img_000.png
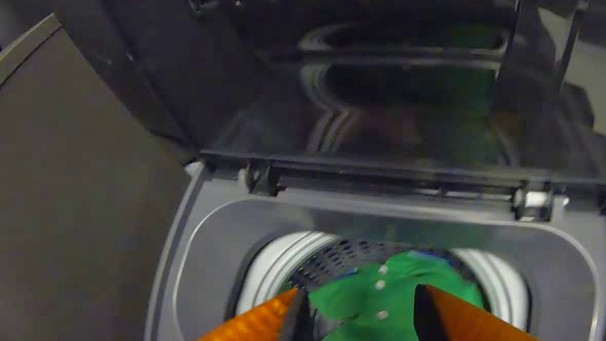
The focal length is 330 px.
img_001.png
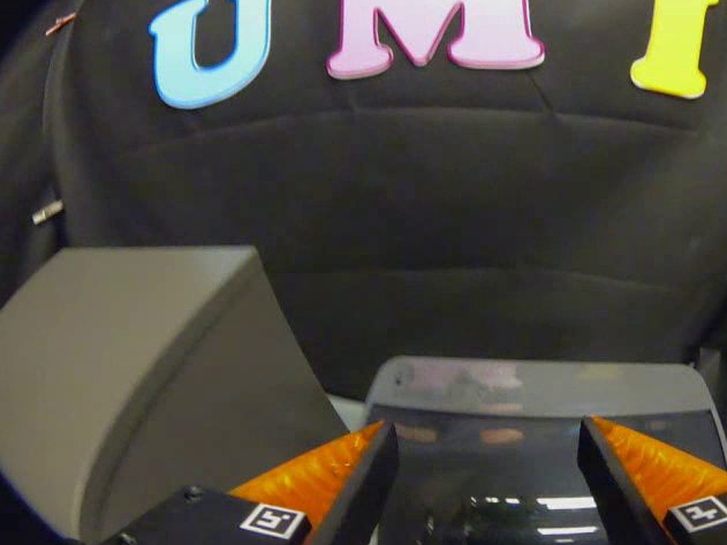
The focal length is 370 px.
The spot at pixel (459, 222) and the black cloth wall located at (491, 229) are 0.051 metres apart.
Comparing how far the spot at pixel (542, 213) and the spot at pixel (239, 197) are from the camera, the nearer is the spot at pixel (542, 213).
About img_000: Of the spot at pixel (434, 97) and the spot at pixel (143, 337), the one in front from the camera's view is the spot at pixel (434, 97).
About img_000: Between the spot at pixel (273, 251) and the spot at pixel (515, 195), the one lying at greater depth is the spot at pixel (273, 251).
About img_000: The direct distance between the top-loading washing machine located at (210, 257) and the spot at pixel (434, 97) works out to 0.268 metres.
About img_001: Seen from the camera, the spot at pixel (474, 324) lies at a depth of 0.654 metres.
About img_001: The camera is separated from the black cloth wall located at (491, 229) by 0.540 metres.
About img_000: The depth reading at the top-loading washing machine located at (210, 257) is 0.317 metres.
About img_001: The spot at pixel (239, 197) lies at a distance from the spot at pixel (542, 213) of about 0.512 metres.
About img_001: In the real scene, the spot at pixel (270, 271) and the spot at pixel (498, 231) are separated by 0.426 metres, point to point.
